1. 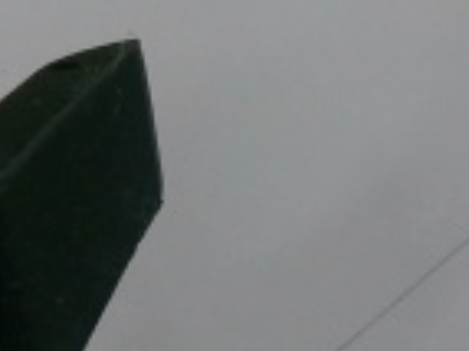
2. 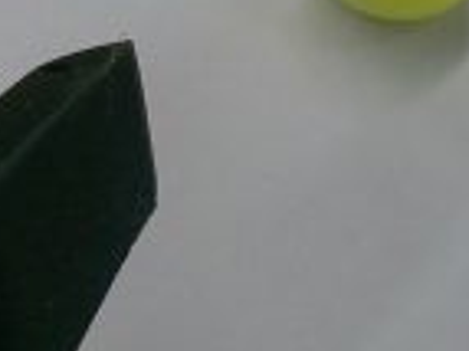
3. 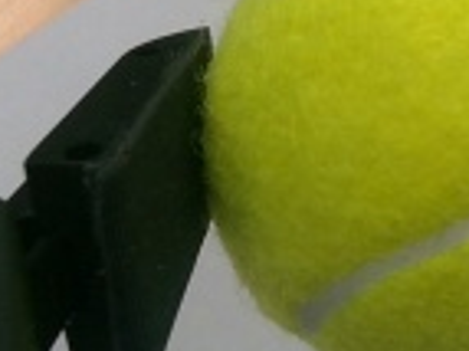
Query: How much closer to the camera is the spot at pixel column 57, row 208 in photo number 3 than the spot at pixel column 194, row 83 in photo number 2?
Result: 18.0 cm
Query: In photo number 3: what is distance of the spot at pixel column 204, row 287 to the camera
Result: 25.4 cm
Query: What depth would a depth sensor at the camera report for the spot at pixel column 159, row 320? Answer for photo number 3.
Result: 9.3 cm
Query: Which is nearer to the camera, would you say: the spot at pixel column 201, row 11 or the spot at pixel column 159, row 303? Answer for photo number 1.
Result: the spot at pixel column 159, row 303
